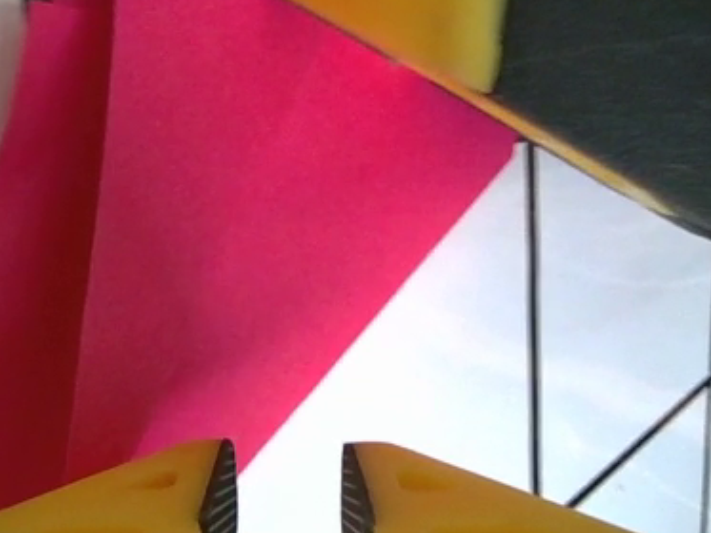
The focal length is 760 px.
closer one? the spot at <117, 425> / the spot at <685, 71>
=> I'd say the spot at <685, 71>.
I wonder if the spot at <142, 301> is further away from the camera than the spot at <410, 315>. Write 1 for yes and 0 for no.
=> 0
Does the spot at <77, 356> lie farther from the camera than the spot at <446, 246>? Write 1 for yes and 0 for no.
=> 0
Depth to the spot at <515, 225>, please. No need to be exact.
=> It's roughly 161 mm from the lens.
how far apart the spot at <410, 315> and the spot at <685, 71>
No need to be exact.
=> The distance is about 73 mm.
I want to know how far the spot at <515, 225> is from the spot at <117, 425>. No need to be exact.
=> About 94 mm.
